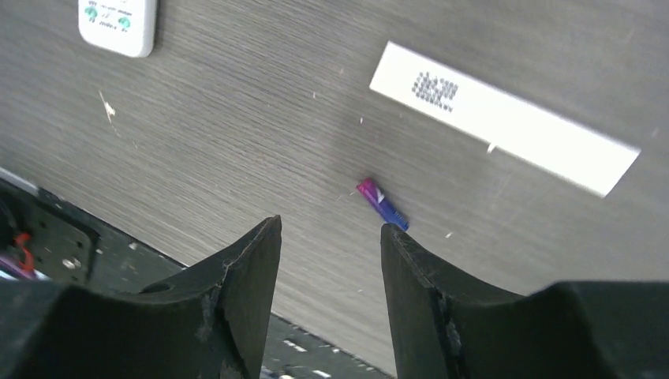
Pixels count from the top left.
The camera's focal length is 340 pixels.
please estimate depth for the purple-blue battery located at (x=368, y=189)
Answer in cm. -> ~22.5 centimetres
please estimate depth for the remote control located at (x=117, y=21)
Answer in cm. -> ~21.5 centimetres
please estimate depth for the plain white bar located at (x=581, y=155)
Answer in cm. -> ~19.3 centimetres
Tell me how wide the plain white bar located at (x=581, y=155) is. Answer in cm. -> ~3.0 centimetres
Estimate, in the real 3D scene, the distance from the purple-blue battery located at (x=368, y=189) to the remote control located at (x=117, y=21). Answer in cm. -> ~19.3 centimetres
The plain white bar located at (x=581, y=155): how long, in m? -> ~0.152 metres
